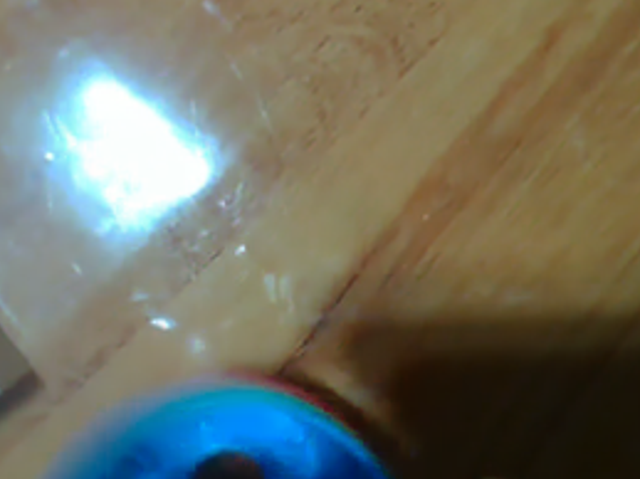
Query: What is the depth value of the spot at (436, 359)?
A: 91.1 centimeters
B: 35.7 centimeters
C: 145.6 centimeters
D: 57.0 centimeters
Result: B
Query: What is the depth value of the spot at (376, 290)?
A: 59.7 centimeters
B: 35.5 centimeters
Result: B
Query: What is the depth value of the spot at (334, 379)?
A: 81.9 centimeters
B: 35.5 centimeters
C: 53.9 centimeters
D: 23.3 centimeters
Result: B
Query: What is the depth value of the spot at (92, 290)?
A: 66.2 centimeters
B: 34.8 centimeters
Result: B
